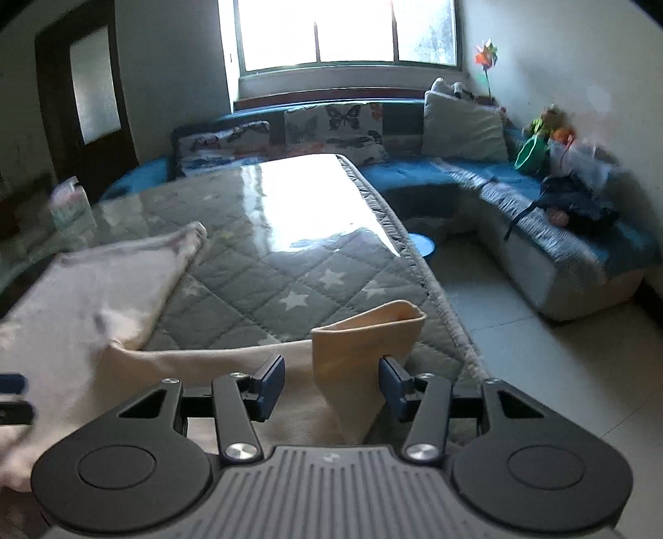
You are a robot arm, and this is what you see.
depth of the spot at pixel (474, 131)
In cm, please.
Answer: ~167.1 centimetres
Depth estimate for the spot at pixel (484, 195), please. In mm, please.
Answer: ~1318 millimetres
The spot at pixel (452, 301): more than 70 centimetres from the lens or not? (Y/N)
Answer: Y
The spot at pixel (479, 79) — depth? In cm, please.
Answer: ~200.6 centimetres
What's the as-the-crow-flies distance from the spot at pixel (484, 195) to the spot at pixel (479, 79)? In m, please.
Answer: ~1.646 metres
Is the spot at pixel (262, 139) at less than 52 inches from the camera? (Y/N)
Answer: N
